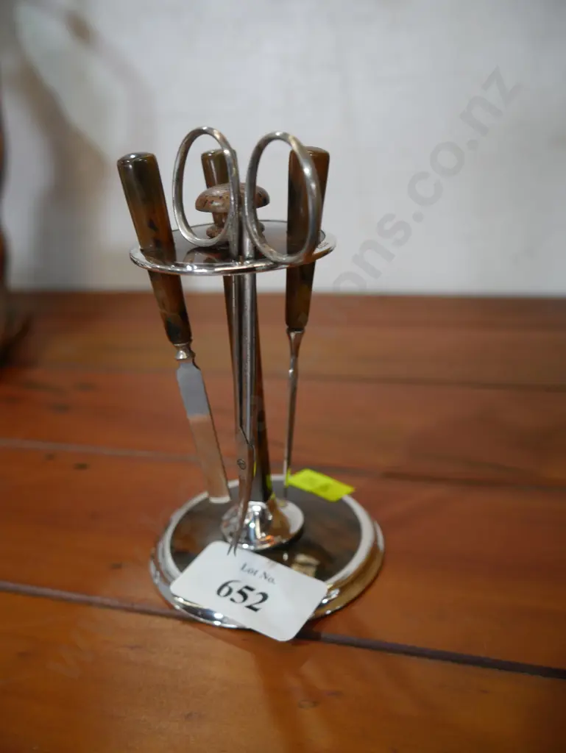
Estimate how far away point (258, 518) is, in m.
0.149
